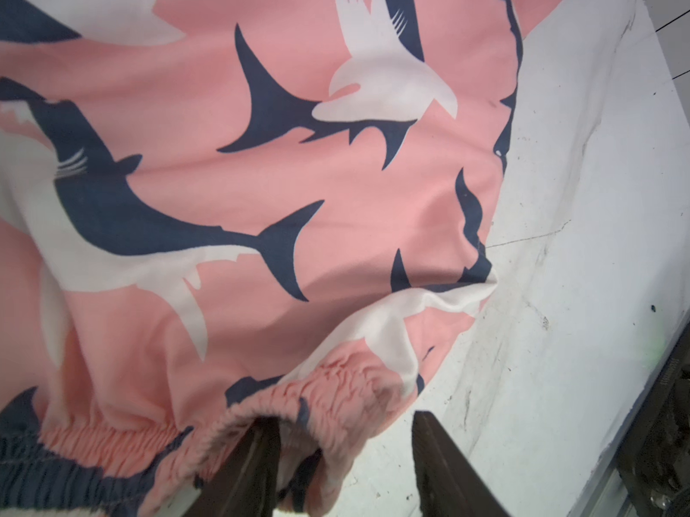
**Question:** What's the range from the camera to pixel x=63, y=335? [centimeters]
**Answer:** about 8.1 cm

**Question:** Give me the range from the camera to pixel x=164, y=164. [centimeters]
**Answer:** about 9.8 cm

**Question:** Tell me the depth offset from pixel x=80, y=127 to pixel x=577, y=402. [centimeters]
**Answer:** about 12.8 cm

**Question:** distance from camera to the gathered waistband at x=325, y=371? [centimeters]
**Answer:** about 8.7 cm

